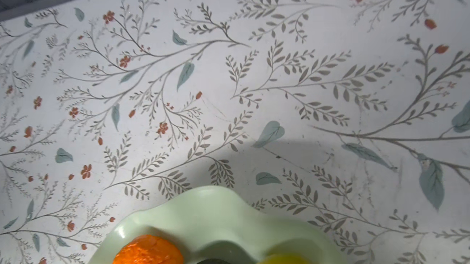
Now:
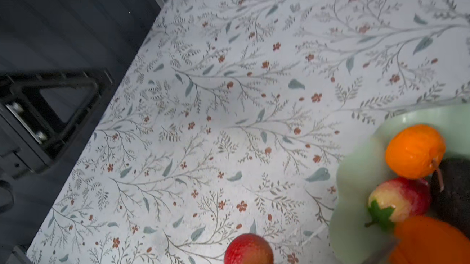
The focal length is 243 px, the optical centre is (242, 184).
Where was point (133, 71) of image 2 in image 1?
out of view
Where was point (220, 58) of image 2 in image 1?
out of view
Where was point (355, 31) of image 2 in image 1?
[116, 66]
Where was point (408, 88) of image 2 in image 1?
[177, 139]
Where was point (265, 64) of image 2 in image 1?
[28, 130]
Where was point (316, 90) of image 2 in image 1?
[85, 160]
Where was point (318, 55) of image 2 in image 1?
[82, 107]
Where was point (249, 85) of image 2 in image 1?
[14, 165]
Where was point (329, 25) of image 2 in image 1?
[88, 61]
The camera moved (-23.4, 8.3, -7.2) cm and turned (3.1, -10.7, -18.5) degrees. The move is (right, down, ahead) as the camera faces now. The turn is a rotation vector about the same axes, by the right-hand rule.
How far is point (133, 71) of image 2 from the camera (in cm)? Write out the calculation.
Same point in image 1: out of view, so can't triangulate
Estimated depth ≈ 61.7 cm
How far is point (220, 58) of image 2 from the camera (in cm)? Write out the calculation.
Same point in image 1: out of view, so can't triangulate
Estimated depth ≈ 50.4 cm
